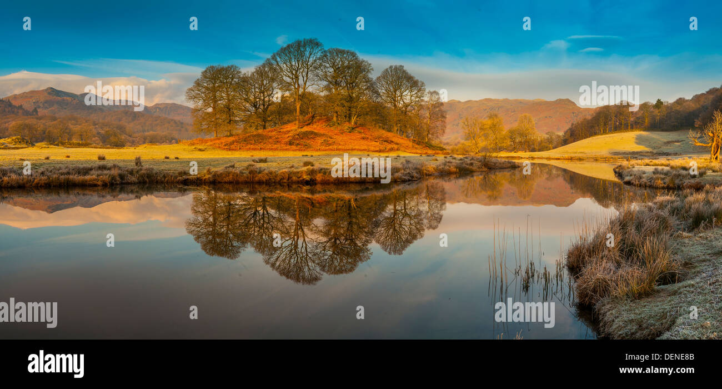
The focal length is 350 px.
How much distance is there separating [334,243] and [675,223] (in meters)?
7.38

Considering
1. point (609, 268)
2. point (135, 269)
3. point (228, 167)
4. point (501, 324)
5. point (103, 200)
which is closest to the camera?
point (501, 324)

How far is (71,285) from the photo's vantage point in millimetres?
5340

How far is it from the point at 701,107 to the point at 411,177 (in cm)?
9108

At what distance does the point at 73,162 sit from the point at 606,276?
94.1 feet

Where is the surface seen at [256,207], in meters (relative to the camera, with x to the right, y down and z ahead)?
(-3.68, 0.44, 12.12)

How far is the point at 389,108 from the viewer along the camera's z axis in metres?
56.7

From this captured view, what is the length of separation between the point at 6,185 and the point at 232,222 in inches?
591

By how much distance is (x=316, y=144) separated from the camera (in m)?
41.4

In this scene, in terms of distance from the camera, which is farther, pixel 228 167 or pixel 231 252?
pixel 228 167

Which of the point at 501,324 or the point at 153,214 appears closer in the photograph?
the point at 501,324

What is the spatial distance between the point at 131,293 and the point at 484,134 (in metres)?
66.1

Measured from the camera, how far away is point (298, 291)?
5164mm

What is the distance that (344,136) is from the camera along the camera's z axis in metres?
43.8

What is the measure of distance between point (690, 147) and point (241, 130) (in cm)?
7308

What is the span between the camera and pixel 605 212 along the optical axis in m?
11.2

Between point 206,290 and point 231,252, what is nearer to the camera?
point 206,290

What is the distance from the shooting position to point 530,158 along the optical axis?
188 feet

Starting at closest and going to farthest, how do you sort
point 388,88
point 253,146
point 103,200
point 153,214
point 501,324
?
point 501,324, point 153,214, point 103,200, point 253,146, point 388,88

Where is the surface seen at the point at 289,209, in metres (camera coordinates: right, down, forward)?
(-2.44, 0.50, 11.73)

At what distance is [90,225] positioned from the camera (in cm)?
962

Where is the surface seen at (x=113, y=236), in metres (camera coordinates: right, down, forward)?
(-6.16, 1.04, 8.58)

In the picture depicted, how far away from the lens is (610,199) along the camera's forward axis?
14.2m
